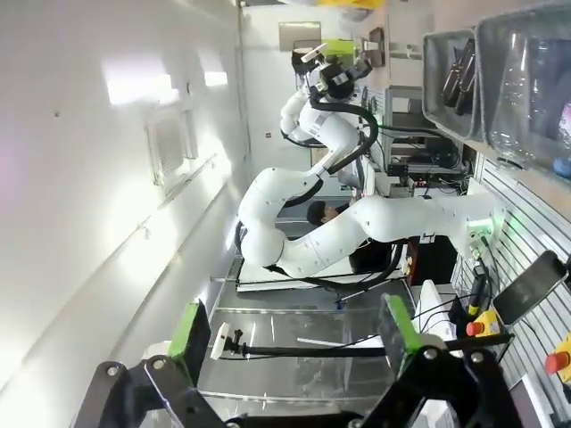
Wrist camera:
Checking: how far is the spot at pixel (242, 12) from my camera right now, in metres?
5.02 m, roughly.
How far off is the spot at pixel (150, 387) from whoever took this picture, in metres?
0.09 m.
distance from the wall near (117, 178) to the Plastic basket near (526, 18), in metres?
The distance is about 2.38 m.
Which is closest to the camera between the Plastic basket near (526, 18) and the wall near (117, 178)?
The nearer one is the Plastic basket.
Distance from camera: which is greater, the spot at pixel (212, 301) or the spot at pixel (157, 269)?
I think the spot at pixel (212, 301).
how far is the spot at pixel (212, 301) from the spot at pixel (168, 65) in real life
Use metres.
About 2.60 m, straight-line.
Which is nearer in depth, the spot at pixel (97, 297) or the spot at pixel (271, 392)?
The spot at pixel (97, 297) is the nearer one.
